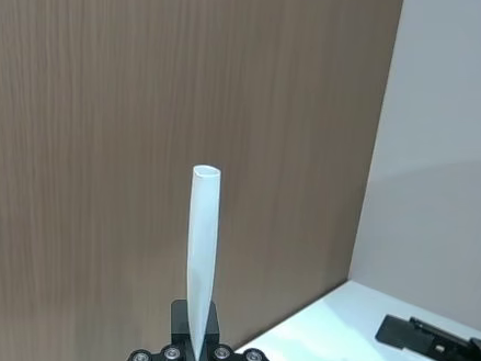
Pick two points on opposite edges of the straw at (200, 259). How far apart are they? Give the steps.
Real size ≈ 7.1 cm
Edges: (194, 360), (207, 166)
Size in pixels = √((207 − 194)² + (360 − 166)²) = 194 px
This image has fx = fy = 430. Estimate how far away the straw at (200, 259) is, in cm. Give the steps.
Depth = focal length × real size / size in pixels = 430 × 7.1 / 194 = 15.7 cm
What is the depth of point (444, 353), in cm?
27.8
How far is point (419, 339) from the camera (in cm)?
28.1
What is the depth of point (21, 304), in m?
0.344
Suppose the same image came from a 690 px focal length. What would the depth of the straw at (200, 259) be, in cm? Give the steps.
Depth = focal length × real size / size in pixels = 690 × 7.1 / 194 = 25.3 cm
